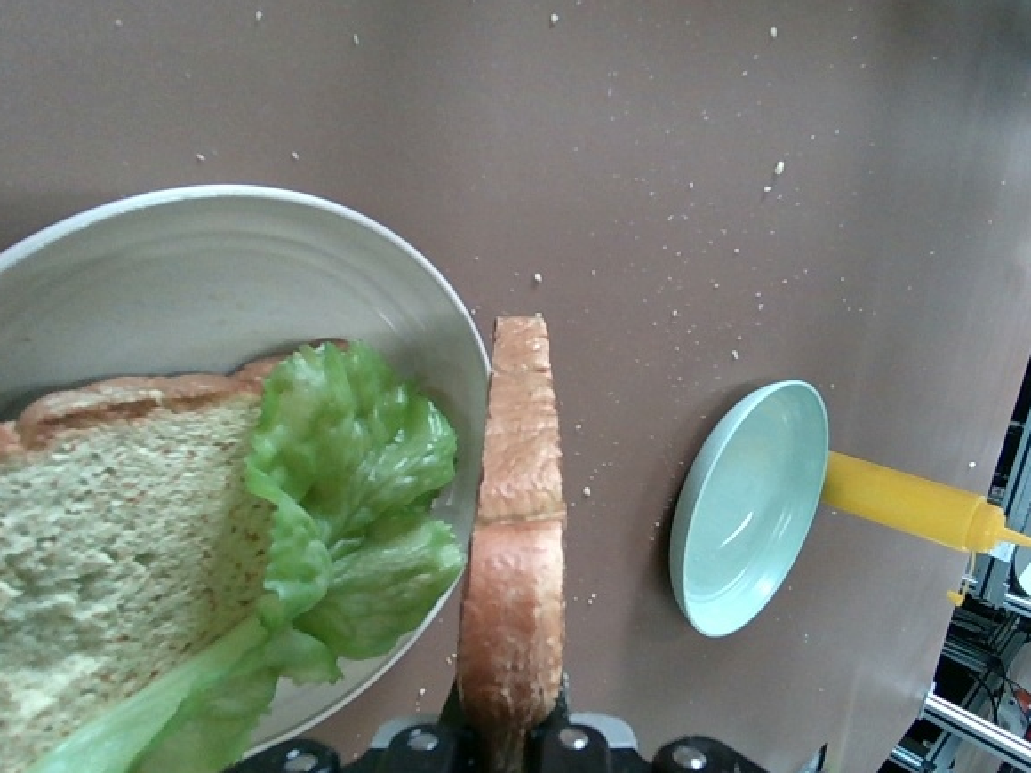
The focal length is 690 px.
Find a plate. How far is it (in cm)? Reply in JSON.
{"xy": [752, 486], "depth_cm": 54.9}
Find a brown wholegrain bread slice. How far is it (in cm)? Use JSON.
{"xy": [511, 624], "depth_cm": 11.2}
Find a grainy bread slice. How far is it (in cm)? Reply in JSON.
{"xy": [125, 533], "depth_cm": 19.2}
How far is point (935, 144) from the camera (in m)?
0.64
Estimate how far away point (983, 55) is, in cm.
66.6
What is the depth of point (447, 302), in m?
0.27
